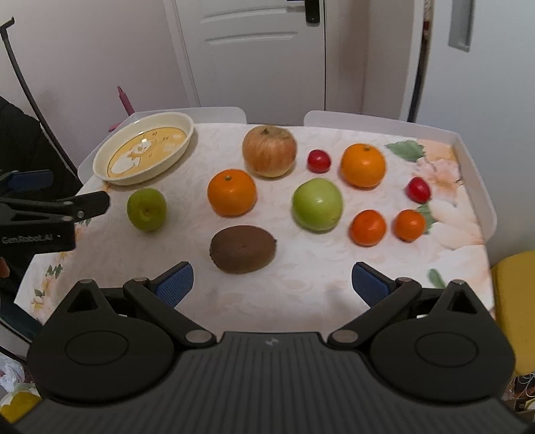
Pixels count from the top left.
The camera sees the kiwi at a depth of 9.0 inches.
In reality, the kiwi is 2.5 inches wide.
The direct distance between the small green apple at pixel [147, 205] and the white bowl at pixel [177, 119] works out to 9.5 inches.
